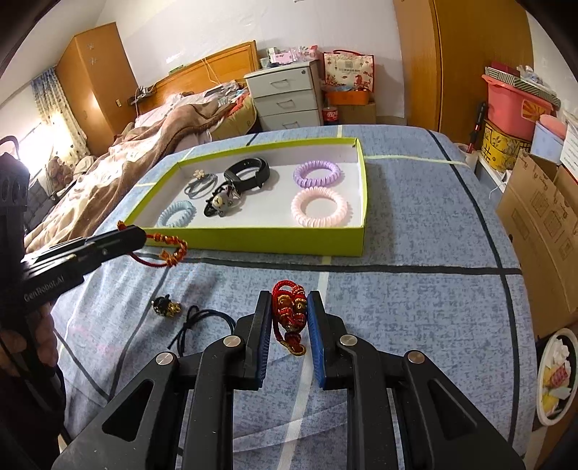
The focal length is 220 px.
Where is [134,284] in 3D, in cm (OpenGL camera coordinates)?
(-16.7, -4.6, -19.8)

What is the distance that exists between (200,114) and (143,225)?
1103 millimetres

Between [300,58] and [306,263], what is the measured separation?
154.6cm

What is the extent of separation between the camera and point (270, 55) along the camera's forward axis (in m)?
1.204

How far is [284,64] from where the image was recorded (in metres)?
1.103

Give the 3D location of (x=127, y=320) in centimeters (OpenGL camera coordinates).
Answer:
(-15.9, -7.7, -16.9)

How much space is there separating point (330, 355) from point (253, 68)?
1.812 m

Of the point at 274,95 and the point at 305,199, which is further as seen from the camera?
the point at 274,95

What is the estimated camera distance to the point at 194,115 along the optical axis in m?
0.941

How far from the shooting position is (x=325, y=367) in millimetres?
66

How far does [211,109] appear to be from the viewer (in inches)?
43.89

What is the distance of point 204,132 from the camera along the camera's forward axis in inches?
35.18

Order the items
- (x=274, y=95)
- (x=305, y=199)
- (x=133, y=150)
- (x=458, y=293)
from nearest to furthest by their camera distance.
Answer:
(x=458, y=293)
(x=305, y=199)
(x=133, y=150)
(x=274, y=95)

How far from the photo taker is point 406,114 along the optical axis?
125.1 centimetres

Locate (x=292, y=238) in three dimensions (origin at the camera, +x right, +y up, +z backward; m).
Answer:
(0.004, 0.004, -0.164)

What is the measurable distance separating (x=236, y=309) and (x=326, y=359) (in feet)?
0.343

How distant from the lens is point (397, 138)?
0.911ft

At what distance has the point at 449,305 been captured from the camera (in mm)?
120

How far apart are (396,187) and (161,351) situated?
26.8 centimetres

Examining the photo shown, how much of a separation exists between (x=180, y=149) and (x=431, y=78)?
1100mm

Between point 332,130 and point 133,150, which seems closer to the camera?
point 332,130

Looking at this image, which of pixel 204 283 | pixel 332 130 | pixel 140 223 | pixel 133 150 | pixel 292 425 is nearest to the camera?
pixel 292 425
